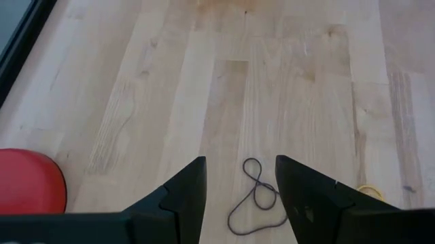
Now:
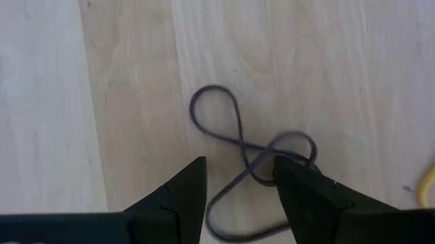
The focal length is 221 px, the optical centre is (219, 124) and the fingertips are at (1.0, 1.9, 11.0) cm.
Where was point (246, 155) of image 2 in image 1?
[257, 187]
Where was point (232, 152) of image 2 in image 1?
[251, 184]
